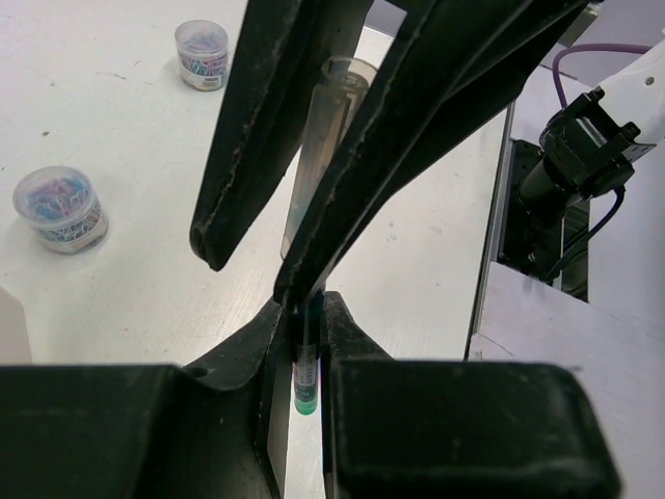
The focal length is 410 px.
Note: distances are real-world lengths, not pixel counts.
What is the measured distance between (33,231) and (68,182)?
49 millimetres

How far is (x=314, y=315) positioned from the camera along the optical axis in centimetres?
11.7

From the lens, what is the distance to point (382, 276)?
0.42 meters

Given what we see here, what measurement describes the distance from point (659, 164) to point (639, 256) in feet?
0.64

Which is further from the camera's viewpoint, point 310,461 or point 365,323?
point 365,323

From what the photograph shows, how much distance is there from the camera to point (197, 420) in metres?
0.04

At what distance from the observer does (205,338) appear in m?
0.35

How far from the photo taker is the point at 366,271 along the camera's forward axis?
416 millimetres

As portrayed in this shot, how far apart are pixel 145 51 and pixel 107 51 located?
44mm

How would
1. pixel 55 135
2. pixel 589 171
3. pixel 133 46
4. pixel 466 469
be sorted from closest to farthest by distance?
pixel 466 469
pixel 589 171
pixel 55 135
pixel 133 46

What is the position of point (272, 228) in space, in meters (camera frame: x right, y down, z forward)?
(-0.053, -0.026, 0.420)

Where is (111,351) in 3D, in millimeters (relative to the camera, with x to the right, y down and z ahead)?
(-176, 82, 335)

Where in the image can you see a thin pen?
(312,177)

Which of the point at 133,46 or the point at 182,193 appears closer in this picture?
the point at 182,193

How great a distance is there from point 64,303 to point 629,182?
701mm

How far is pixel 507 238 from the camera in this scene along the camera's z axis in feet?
1.52

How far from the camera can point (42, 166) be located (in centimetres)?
40.4

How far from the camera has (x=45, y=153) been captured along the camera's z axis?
1.350ft
